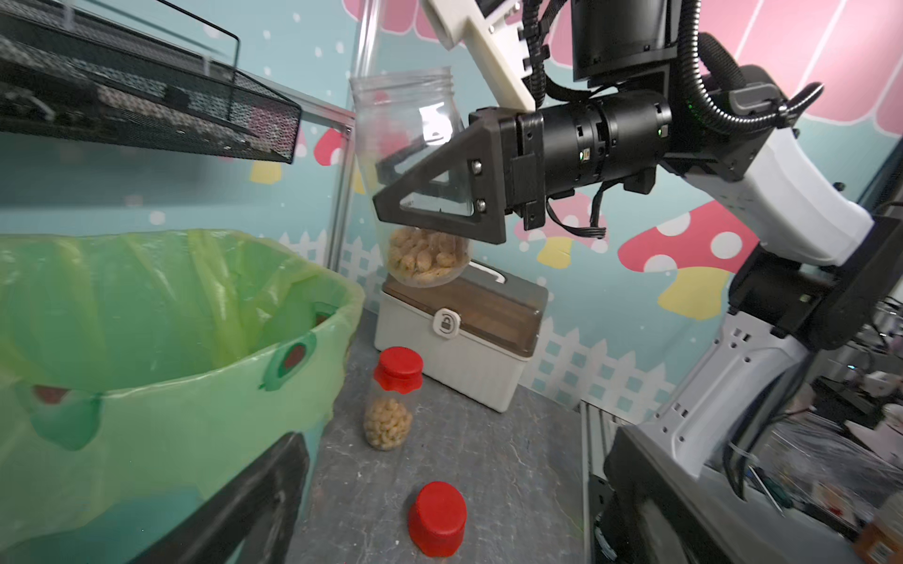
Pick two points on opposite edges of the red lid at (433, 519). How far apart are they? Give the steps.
Actual size ≈ 7.0 cm
Edge pixels: (407, 519), (466, 519)
Apparent size = 466 - 407 = 59 px
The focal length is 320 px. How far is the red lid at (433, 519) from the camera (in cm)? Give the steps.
Distance = focal length * actual size / apparent size = 320 * 7.0 / 59 = 38.0 cm
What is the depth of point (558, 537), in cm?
41.9
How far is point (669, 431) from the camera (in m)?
0.374
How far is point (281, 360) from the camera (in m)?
0.207
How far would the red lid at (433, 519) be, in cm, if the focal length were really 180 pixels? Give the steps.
Distance = focal length * actual size / apparent size = 180 * 7.0 / 59 = 21.4 cm
